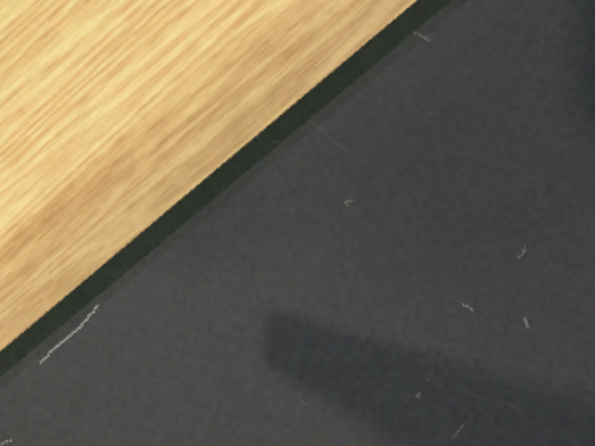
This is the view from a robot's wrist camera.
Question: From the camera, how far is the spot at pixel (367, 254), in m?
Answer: It's about 0.185 meters away.

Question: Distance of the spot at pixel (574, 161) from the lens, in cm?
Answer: Somewhere near 18.4 centimeters.

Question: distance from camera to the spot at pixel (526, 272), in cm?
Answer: Depth: 19.1 centimeters.

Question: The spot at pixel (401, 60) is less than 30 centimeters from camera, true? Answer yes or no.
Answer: yes

